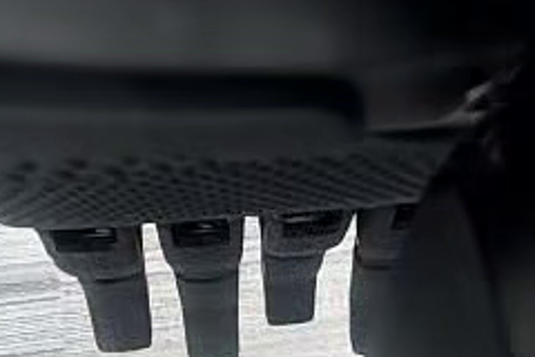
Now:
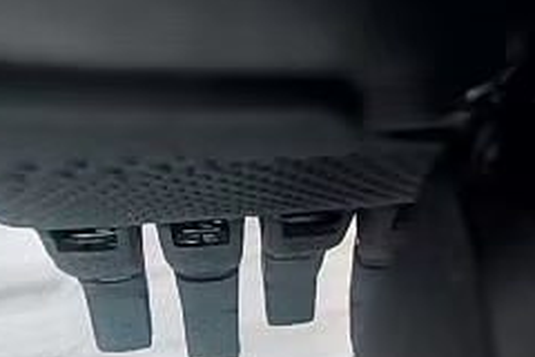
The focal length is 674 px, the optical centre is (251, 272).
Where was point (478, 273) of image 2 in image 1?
on the gripper
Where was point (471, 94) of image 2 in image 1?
on the gripper
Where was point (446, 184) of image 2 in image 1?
on the gripper
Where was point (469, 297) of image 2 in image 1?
on the gripper
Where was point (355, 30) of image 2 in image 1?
on the gripper
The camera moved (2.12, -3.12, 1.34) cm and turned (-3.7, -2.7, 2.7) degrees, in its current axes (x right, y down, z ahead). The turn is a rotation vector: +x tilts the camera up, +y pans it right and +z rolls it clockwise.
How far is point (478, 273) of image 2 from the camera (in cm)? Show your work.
Match in image 1: it moves with the camera, so can't triangulate
Depth: about 6.0 cm
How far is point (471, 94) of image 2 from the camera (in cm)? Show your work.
Match in image 1: it moves with the camera, so can't triangulate
Depth: about 6.6 cm
